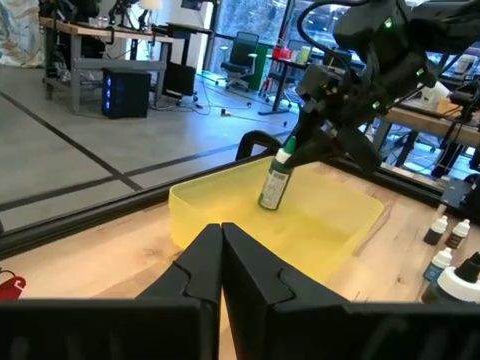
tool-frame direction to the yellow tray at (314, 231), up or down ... down
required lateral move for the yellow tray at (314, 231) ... right
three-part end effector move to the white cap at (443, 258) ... right by 306 mm, down by 172 mm, forward by 253 mm
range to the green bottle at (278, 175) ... 489 mm
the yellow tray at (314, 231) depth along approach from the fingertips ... 329 mm
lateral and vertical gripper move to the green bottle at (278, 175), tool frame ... right by 117 mm, down by 101 mm
